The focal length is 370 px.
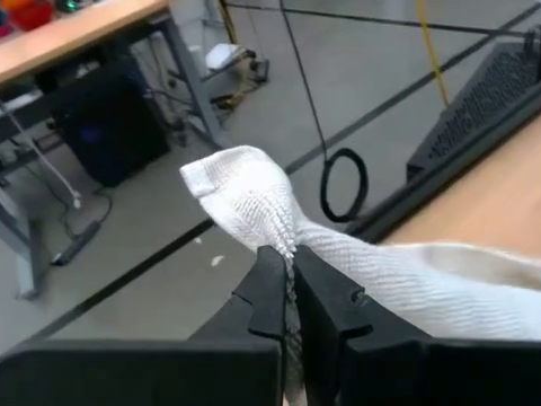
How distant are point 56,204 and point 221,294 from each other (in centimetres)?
138.9

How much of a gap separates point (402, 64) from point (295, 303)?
250.1cm

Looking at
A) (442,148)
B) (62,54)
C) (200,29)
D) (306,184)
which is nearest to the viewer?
(442,148)

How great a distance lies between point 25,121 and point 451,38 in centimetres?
256.5

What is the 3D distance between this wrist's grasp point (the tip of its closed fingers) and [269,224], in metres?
0.01

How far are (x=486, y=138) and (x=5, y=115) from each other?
2.18 m

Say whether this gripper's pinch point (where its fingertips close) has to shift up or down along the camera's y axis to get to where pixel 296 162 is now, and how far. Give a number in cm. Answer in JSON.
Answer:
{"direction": "up", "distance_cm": 22.0}

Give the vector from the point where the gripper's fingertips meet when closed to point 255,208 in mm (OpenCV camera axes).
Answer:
(-10, -19, 11)

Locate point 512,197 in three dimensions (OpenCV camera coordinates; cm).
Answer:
(19.6, -0.4, 30.3)

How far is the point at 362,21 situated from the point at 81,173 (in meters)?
2.44

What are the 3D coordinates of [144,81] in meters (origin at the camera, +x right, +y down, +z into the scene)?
(-0.742, -0.714, 2.120)

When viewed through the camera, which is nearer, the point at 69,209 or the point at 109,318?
the point at 109,318

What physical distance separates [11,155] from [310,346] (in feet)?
8.68

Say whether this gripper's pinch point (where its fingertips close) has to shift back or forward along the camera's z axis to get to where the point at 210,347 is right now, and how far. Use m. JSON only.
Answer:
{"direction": "back", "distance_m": 0.074}

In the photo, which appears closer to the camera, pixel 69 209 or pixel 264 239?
pixel 264 239

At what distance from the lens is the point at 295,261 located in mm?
95

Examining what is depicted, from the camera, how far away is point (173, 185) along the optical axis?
197.0cm

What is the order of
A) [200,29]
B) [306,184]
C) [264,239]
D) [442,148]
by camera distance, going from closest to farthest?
[264,239], [442,148], [306,184], [200,29]

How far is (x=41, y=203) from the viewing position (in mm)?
2188

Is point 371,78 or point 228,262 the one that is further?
point 371,78

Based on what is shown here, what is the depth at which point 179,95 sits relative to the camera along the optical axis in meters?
2.55

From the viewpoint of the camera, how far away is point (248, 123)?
2255 mm

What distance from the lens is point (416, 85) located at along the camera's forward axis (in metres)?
2.08

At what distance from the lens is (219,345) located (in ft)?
0.12

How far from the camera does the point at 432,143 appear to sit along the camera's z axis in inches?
31.67

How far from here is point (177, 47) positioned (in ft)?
5.80

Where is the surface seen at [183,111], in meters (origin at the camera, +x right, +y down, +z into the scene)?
(-0.592, -0.621, 2.447)
